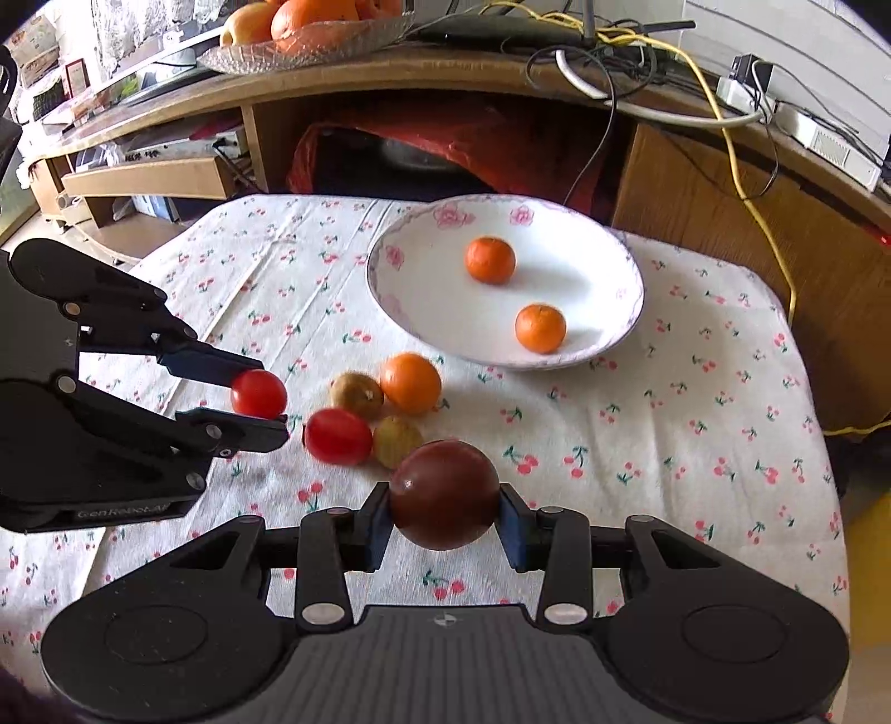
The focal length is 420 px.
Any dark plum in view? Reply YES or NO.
YES
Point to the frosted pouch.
I don't see a frosted pouch.
